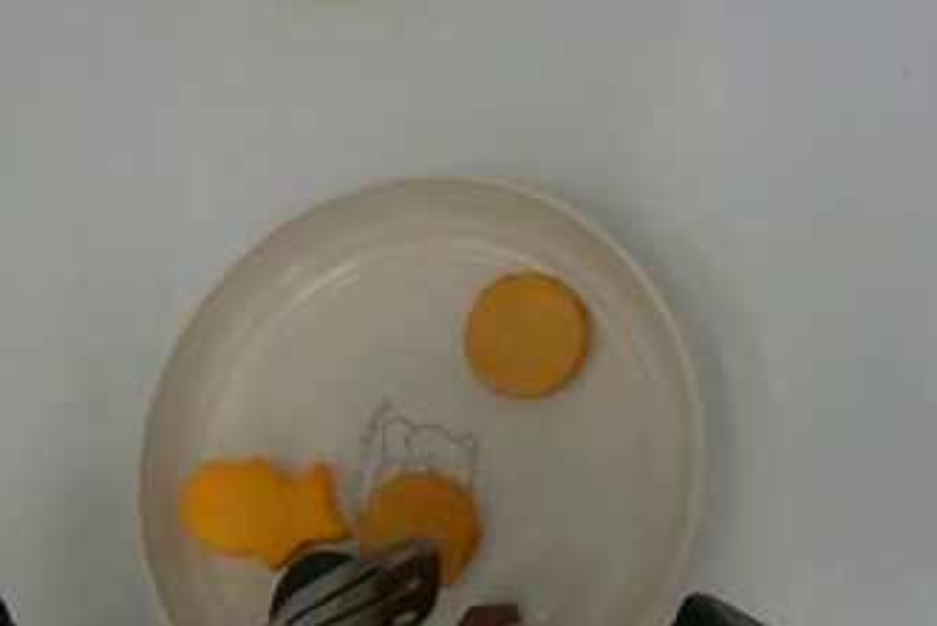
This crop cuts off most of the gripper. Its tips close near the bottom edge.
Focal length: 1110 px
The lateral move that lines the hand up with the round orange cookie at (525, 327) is 2.3 inches to the right.
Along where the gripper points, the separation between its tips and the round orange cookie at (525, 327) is 7.4 inches.
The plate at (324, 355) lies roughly 10.4 inches from the fingertips.
